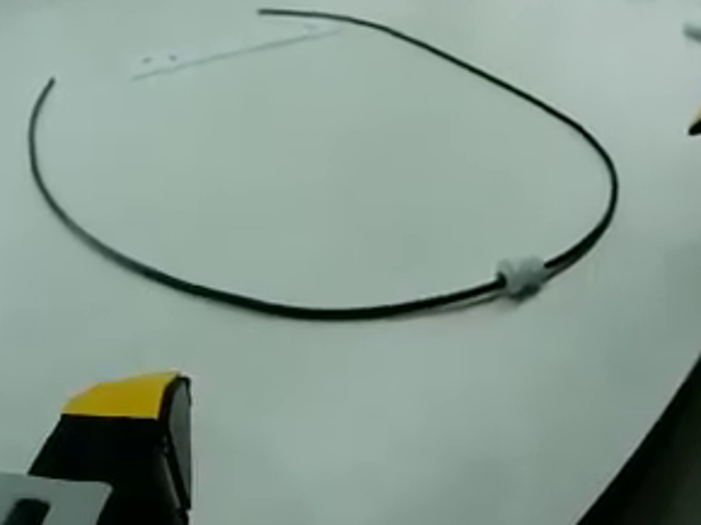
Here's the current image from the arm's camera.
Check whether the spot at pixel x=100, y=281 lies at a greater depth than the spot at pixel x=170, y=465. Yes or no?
Yes.

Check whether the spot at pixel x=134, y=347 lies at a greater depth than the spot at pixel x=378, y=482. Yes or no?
Yes.

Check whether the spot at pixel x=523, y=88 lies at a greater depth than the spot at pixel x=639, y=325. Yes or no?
Yes.

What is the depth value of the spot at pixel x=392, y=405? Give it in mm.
274mm.

